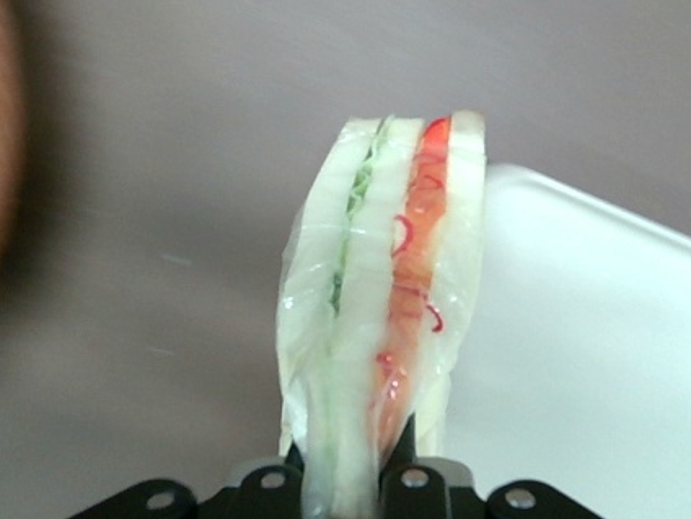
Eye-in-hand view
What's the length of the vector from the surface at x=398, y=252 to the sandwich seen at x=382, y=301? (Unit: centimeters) About 1.3cm.
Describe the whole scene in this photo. A black gripper holds a wrapped sandwich upright, with layers of white bread, a thin green filling and an orange-red filling. Behind it is a plain grey surface, with a white, tray-like object on the right. A blurry brownish shape pokes in at the left edge.
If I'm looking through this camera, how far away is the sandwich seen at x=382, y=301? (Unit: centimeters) About 14.0cm.
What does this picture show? It shows a sandwich in clear wrapping held by a black gripper over a grey surface, beside a white tray-like object.
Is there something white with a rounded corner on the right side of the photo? Yes, a white, tray-like object with a rounded corner is on the right.
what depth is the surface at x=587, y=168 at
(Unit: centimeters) About 27.2cm.
